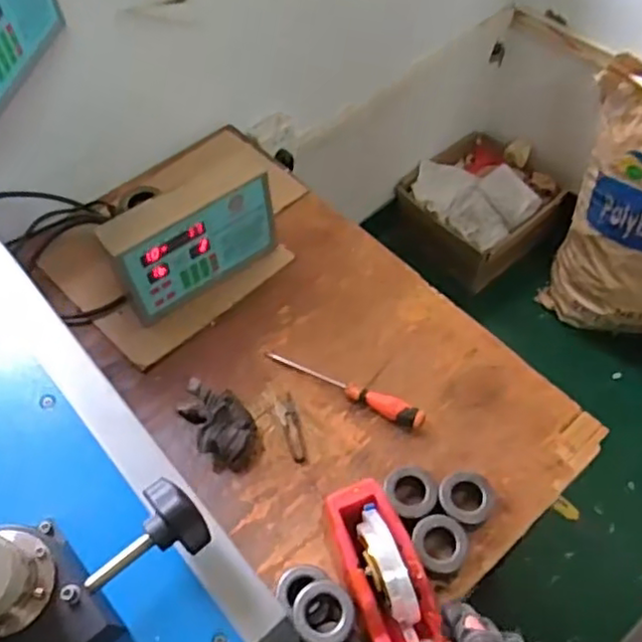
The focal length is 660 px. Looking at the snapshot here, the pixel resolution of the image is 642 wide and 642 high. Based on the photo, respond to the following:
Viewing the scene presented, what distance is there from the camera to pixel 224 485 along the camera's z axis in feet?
2.572

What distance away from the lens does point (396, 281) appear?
3.067ft

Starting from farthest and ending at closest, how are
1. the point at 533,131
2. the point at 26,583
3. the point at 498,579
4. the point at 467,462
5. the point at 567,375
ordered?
the point at 533,131, the point at 567,375, the point at 498,579, the point at 467,462, the point at 26,583

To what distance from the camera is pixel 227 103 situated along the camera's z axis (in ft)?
3.659

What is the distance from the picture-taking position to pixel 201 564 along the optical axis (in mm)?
558

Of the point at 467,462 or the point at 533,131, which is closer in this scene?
the point at 467,462

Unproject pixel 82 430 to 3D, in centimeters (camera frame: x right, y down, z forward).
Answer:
(-21.8, 10.1, 60.3)

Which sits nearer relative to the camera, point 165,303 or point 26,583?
point 26,583

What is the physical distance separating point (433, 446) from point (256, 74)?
0.704 metres

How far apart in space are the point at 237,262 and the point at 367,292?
191 millimetres

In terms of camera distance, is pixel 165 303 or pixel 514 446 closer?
pixel 514 446

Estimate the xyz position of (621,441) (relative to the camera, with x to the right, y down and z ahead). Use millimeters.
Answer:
(667, 268, 1460)

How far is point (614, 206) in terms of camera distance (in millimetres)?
1335

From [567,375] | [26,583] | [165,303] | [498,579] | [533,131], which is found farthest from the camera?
[533,131]

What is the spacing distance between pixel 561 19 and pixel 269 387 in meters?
1.128

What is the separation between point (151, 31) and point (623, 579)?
1.288 metres

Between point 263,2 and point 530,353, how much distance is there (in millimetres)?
1004

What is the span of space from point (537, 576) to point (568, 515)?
14.1cm

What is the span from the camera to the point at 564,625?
4.165 ft

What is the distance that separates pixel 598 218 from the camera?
1381mm

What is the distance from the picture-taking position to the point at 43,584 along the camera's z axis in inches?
18.22

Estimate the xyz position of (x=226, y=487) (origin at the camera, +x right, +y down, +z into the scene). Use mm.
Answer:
(-113, 198, 783)

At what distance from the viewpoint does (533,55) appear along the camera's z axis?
5.114ft
